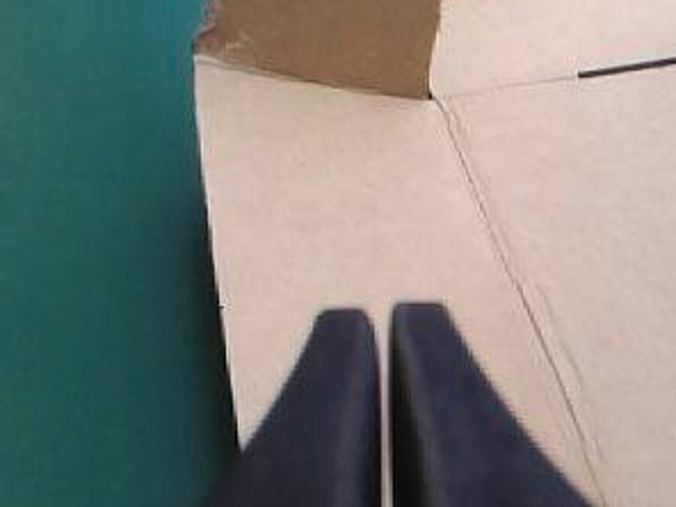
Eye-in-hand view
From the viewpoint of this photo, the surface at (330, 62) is 40 centimeters away.
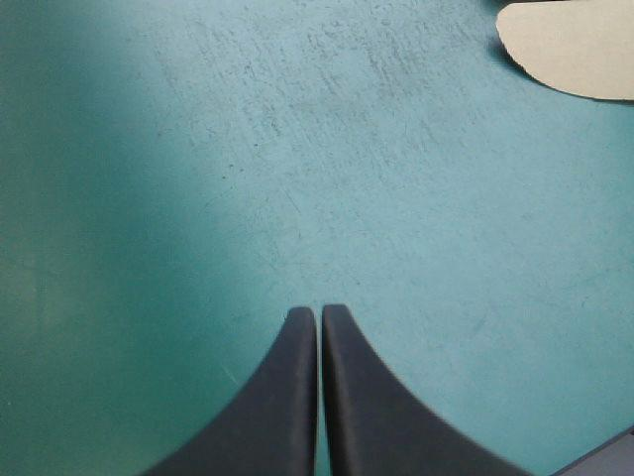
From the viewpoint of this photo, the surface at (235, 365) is 36 centimeters away.
